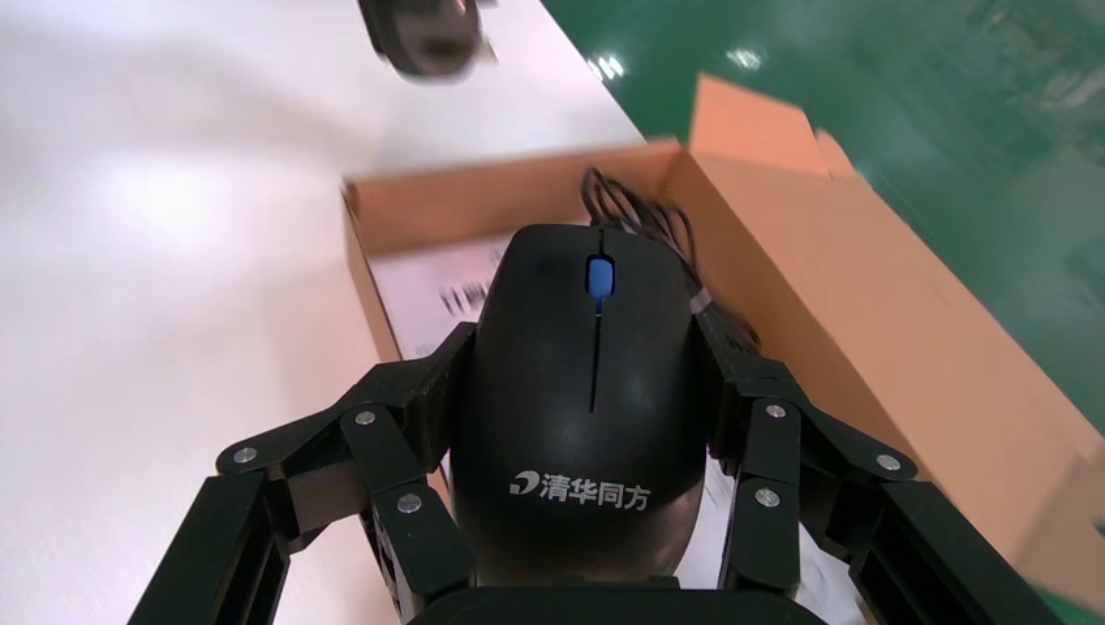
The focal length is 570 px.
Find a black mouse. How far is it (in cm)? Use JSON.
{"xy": [577, 452], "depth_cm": 11.9}
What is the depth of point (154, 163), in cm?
28.3
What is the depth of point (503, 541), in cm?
12.0
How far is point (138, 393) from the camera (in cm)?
21.8
